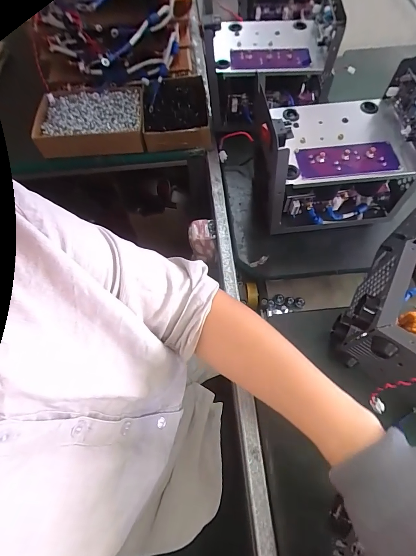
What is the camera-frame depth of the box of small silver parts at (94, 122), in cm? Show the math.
Edges: (32, 127), (142, 121)
Physical size across the line of sight ≈ 23.0 cm
Apparent size = sqrt((142 - 32)^2 + (127 - 121)^2) = 110 px
Focal length ≈ 310 px
Depth = focal length * physical size / apparent size = 310 * 23.0 / 110 = 64.8 cm
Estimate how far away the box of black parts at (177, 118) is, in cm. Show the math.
Edges: (176, 77), (176, 150)
Physical size across the line of sight ≈ 15.2 cm
Apparent size = 150 - 77 = 73 px
Depth = focal length * physical size / apparent size = 310 * 15.2 / 73 = 64.5 cm
